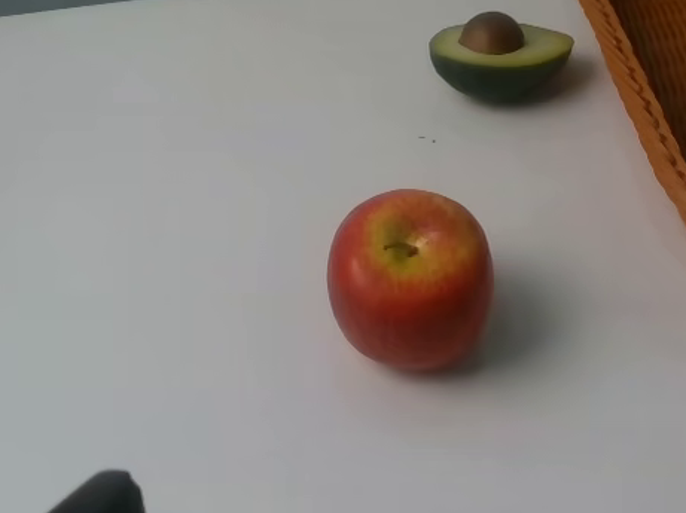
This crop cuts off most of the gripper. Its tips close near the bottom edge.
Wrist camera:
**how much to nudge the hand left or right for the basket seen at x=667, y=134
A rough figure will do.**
right by 12 cm

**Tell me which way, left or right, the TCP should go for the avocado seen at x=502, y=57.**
right

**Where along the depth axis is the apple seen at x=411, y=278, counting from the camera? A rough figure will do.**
around 39 cm

